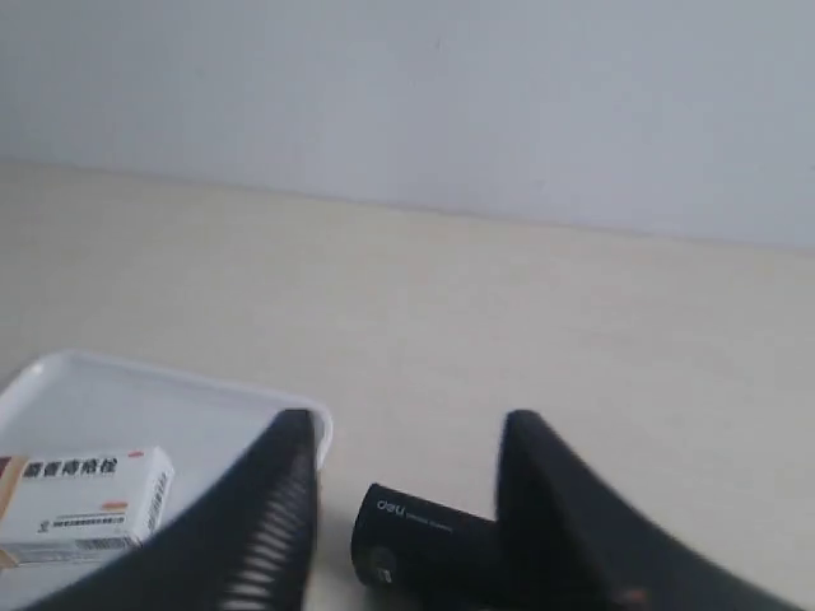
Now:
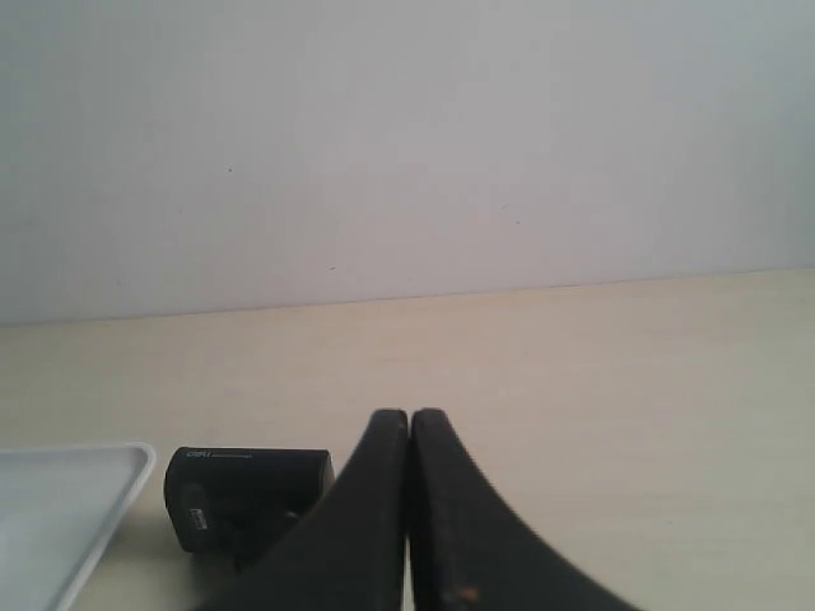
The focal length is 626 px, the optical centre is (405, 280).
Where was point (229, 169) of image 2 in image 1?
[434, 56]
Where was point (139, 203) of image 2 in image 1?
[323, 82]
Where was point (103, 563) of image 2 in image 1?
hidden
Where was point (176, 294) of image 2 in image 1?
[353, 187]
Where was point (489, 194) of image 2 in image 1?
[781, 131]
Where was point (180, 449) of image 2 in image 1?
[371, 492]
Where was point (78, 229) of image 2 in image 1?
[255, 102]
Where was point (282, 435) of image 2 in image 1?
[467, 426]
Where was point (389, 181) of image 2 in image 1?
[640, 96]
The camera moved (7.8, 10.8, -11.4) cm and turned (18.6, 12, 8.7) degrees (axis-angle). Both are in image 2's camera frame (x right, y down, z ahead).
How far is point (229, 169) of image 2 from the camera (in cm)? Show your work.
Match in image 1: (434, 56)
Lens distortion: small
With the camera's turn undone = (434, 56) rotated by (-18.6, -12, -8.7) degrees = (286, 274)
Parallax in y = 274 - 169 = 105 px
Pixels from centre = 274 - 280 = -6 px
Depth = (focal length · move down - pixels from centre · move ahead) / parallax = (626 · 10.8 - (-6) · (-11.4)) / 105 = (6760.8 - 68.4) / 105 = 6692.4 / 105 = 63.7 cm
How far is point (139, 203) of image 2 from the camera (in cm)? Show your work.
Match in image 1: (323, 82)
Lens distortion: small
With the camera's turn undone = (323, 82) rotated by (-18.6, -12, -8.7) degrees = (176, 311)
Parallax in y = 311 - 203 = 108 px
Pixels from centre = 311 - 280 = 31 px
Depth = (focal length · move down - pixels from centre · move ahead) / parallax = (626 · 10.8 - 31 · (-11.4)) / 108 = (6760.8 - (-353.4)) / 108 = 7114.2 / 108 = 65.9 cm
